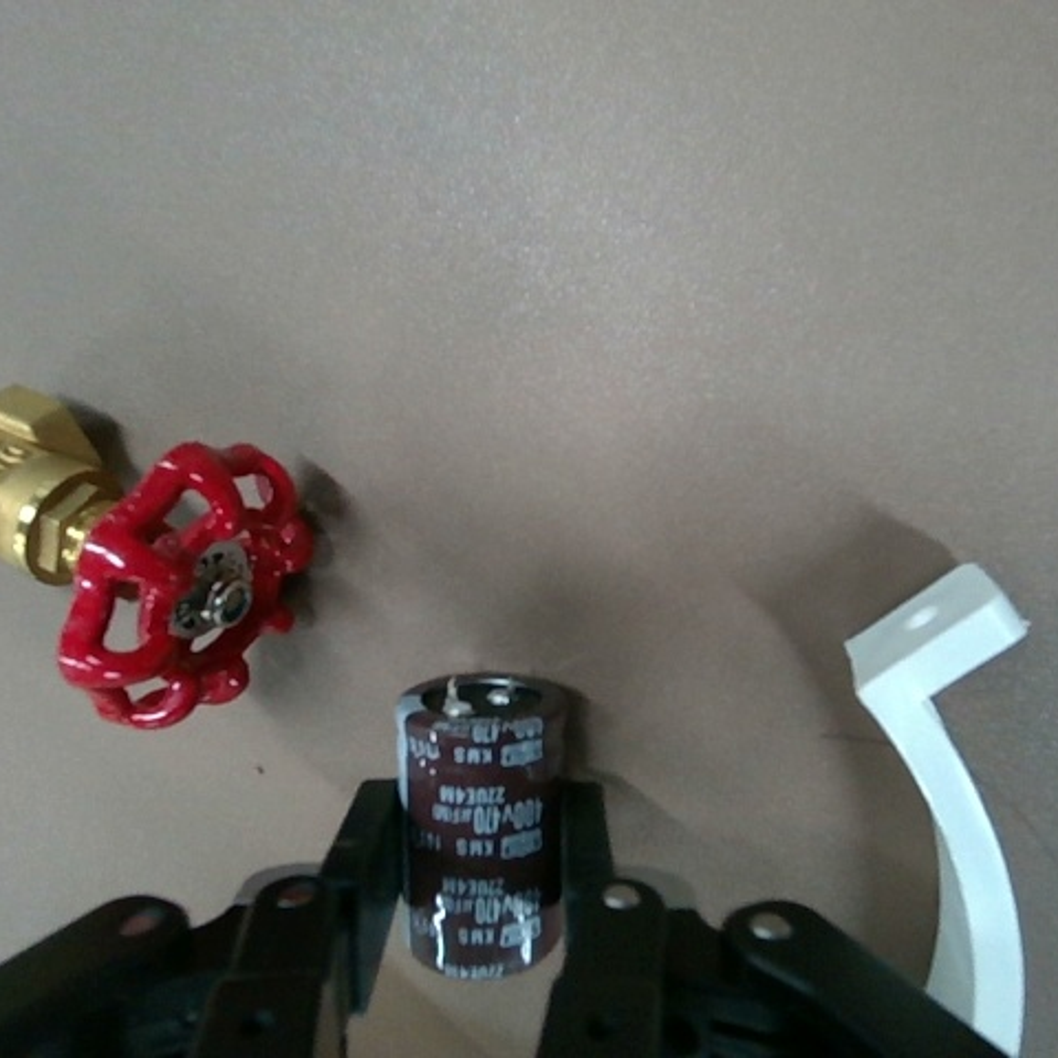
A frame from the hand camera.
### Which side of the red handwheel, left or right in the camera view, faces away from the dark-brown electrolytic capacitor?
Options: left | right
left

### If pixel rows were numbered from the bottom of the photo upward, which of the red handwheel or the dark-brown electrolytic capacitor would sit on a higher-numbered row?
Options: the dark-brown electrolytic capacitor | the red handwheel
the red handwheel

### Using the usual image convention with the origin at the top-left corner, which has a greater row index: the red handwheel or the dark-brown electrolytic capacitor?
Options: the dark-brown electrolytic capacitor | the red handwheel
the dark-brown electrolytic capacitor

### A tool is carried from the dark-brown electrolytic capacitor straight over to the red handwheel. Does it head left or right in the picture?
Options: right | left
left

